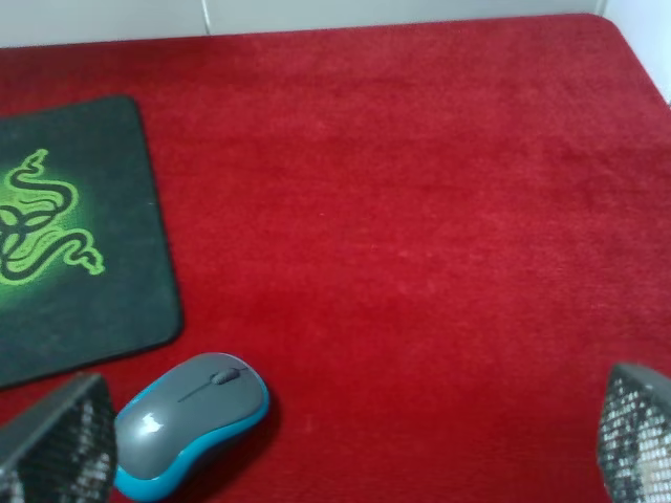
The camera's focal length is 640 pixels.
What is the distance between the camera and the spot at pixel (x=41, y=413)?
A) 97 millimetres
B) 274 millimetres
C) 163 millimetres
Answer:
A
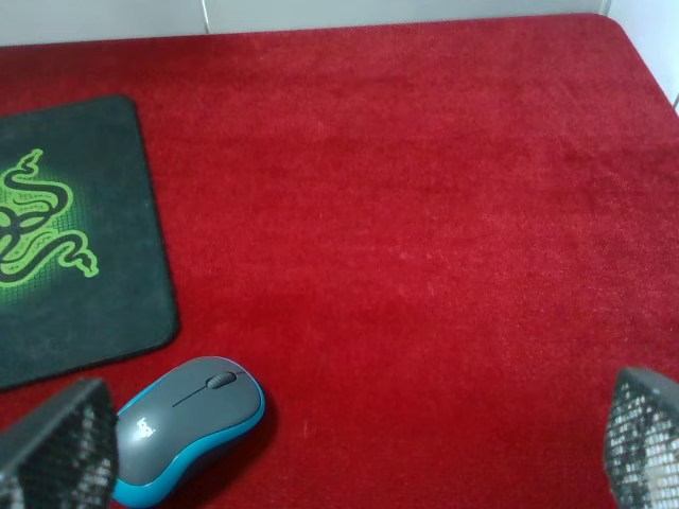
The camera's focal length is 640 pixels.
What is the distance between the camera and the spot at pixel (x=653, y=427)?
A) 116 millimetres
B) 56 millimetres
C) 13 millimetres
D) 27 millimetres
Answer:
A
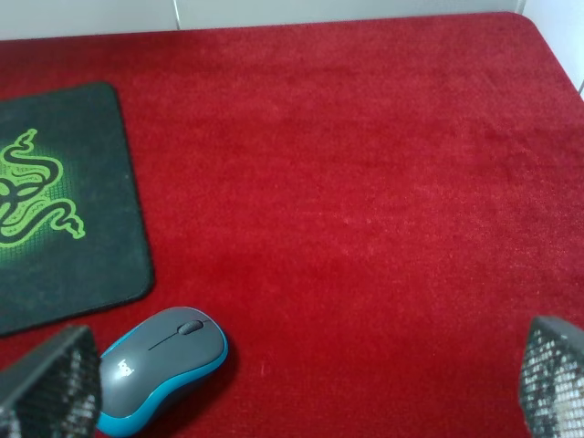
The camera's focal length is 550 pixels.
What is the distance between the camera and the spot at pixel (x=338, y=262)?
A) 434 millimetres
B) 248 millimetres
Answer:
A
